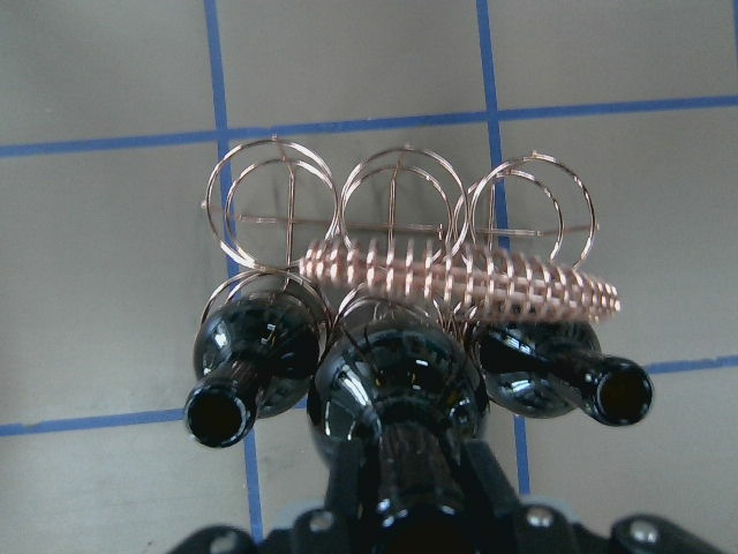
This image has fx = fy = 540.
Query: What's the depth to pixel 416,414? A rough figure will do.
Result: 17 cm
Query: From the camera, how far is pixel 526,92? A rough figure will do.
Result: 47 cm
Query: From where this photo was taken, how far away is pixel 647,241? A rough figure will do.
Result: 48 cm
Query: How far away does pixel 211,394 sit from the point where this was shot? A rough figure will do.
Result: 21 cm
Query: Please report the distance between the lens and pixel 133,111. A rough figure will do.
Result: 46 cm
